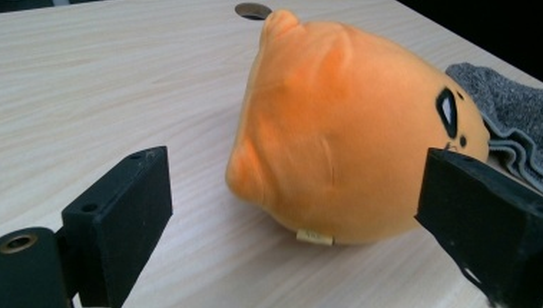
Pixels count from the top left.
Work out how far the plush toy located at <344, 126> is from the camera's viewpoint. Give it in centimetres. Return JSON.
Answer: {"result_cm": 13.3}
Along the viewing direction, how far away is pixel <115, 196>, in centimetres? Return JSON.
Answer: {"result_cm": 7.0}
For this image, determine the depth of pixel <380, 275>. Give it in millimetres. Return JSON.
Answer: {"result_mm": 193}
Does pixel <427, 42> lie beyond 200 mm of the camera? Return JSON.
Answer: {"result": true}
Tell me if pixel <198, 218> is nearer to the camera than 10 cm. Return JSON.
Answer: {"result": false}
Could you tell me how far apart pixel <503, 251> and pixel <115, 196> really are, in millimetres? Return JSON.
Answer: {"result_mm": 86}
